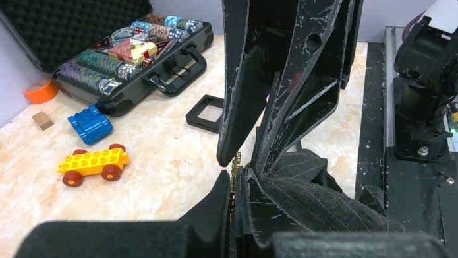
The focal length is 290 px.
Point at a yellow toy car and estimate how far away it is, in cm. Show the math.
Pixel: (82, 164)
Opposite edges: (57, 171), (129, 160)
Size in the image = √((129 − 57)² + (171 − 160)²) = 73 px
Physical size ≈ 11.4 cm
Distance = focal length × physical size / size in the image = 290 × 11.4 / 73 = 45.3 cm
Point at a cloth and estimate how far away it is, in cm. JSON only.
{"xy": [300, 186], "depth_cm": 20.8}
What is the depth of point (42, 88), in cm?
63.6
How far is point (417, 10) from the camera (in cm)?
64.0
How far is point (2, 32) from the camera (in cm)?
58.5
